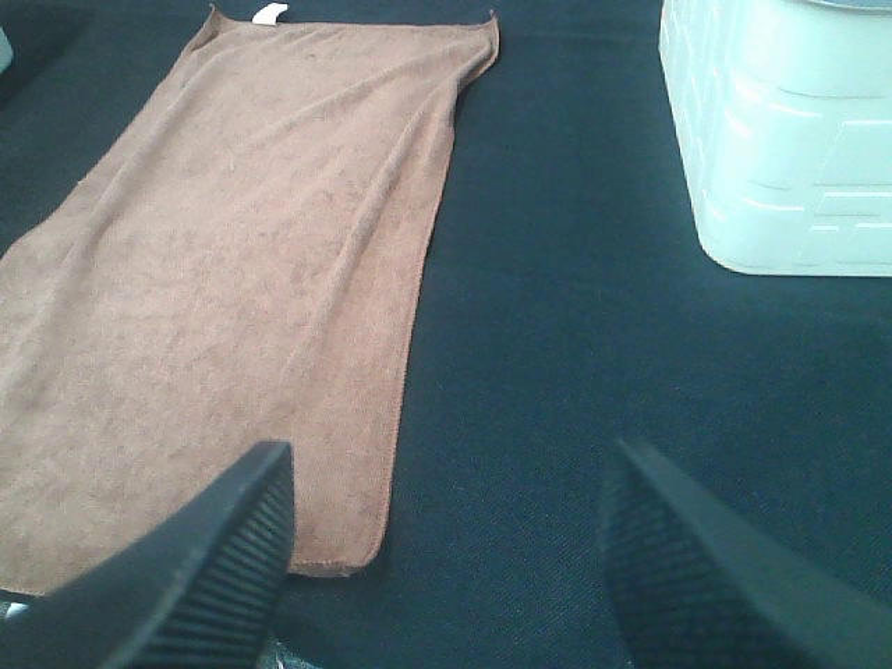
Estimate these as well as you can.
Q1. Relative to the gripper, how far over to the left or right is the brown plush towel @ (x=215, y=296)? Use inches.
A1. Left 6.0 in

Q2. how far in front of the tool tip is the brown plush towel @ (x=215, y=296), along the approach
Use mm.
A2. 359 mm

